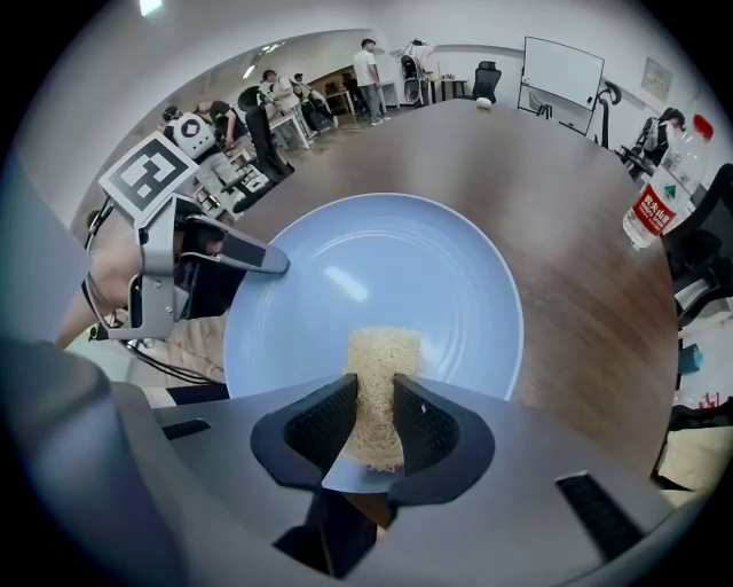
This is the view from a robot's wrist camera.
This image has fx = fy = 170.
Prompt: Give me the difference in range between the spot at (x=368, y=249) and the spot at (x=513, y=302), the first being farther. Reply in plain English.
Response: 3.2 inches behind.

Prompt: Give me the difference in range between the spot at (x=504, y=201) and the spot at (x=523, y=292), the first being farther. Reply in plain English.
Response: 2.0 inches behind.

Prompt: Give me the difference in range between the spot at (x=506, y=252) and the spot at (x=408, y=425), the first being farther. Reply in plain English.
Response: 2.5 inches behind.

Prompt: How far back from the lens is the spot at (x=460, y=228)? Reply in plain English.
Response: Estimated at 5.3 inches.

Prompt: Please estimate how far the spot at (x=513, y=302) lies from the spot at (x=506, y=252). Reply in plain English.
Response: Just about 3.2 inches.

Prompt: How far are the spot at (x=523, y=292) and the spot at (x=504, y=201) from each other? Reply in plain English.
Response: Looks like 5.2 inches.

